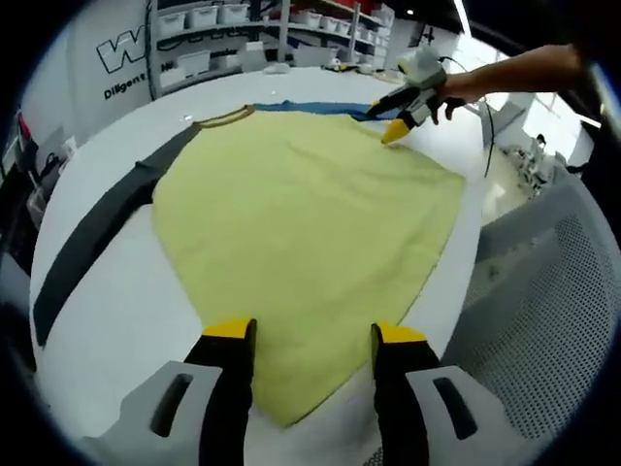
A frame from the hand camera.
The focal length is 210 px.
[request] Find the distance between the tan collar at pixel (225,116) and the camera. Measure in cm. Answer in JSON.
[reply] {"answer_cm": 33.5}
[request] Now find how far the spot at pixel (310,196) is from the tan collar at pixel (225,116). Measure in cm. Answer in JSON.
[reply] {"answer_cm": 29.2}
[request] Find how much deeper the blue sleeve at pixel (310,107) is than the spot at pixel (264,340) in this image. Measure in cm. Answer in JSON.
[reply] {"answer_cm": 27.2}
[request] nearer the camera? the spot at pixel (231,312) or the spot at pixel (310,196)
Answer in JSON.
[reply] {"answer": "spot at pixel (231,312)"}
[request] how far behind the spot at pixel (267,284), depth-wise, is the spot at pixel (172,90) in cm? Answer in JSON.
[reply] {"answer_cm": 123.1}
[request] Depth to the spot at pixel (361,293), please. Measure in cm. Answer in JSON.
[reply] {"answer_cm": 14.3}
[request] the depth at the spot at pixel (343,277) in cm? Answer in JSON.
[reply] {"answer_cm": 15.0}
